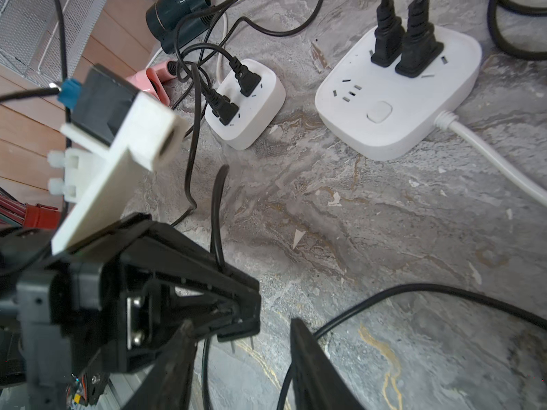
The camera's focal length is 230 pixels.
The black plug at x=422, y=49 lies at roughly 16.6 centimeters from the camera.
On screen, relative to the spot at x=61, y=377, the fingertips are higher.
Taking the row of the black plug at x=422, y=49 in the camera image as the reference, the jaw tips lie below it.
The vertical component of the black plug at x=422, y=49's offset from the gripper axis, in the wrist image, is 10.6 centimeters up.
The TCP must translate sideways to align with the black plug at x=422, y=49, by 12.8 centimeters right.
